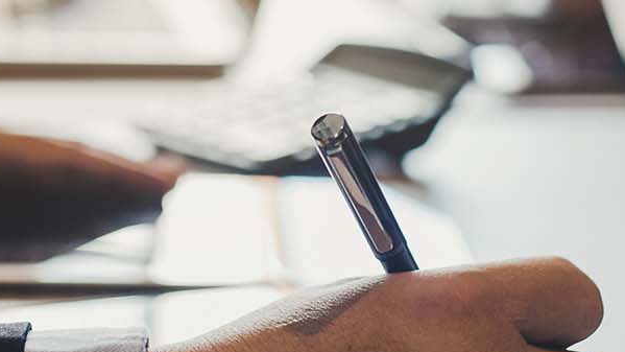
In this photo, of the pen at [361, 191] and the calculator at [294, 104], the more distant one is the calculator.
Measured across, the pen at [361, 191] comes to 1 centimeter.
